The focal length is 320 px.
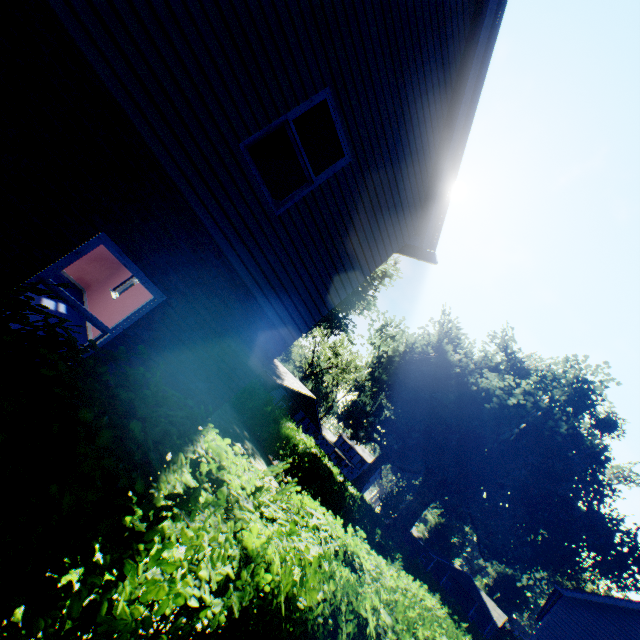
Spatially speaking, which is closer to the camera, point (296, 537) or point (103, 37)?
point (296, 537)

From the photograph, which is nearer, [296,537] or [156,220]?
[296,537]

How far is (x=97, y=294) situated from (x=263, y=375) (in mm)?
26047

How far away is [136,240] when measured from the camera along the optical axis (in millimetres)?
3805

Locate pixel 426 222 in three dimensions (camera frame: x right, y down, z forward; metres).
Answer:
(2.06, -1.89, 6.20)

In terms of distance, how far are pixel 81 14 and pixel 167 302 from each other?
2886 millimetres

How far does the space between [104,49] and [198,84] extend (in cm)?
88

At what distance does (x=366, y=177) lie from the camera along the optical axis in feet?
17.7

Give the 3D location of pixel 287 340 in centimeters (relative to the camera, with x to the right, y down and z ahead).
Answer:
(-58, 37, 573)

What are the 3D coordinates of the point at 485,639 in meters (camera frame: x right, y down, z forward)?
(16.02, 30.94, 30.98)

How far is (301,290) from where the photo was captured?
18.0 feet

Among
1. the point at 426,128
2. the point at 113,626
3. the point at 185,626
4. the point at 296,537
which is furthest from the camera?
the point at 426,128

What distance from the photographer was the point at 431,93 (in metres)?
5.54

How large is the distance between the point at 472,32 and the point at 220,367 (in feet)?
23.1

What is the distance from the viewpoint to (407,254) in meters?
6.83

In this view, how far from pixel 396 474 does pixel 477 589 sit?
21.8 m

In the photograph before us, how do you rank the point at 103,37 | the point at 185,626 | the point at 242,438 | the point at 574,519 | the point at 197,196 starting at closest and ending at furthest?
the point at 185,626 < the point at 103,37 < the point at 197,196 < the point at 242,438 < the point at 574,519

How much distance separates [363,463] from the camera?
76.1 meters

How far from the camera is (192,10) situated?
3.33 meters

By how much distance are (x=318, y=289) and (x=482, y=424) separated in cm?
2734

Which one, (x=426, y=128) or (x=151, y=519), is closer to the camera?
(x=151, y=519)

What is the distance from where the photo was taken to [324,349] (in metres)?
64.2

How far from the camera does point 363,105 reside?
16.0 feet
